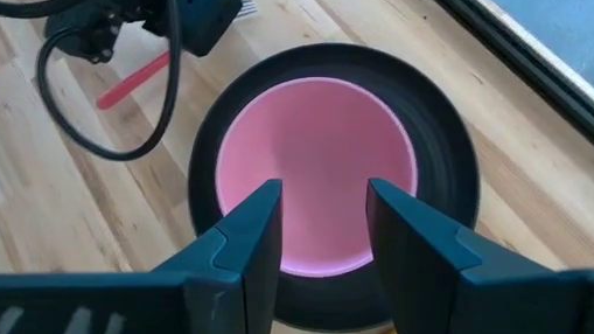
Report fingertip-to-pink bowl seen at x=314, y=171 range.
9.5 inches.

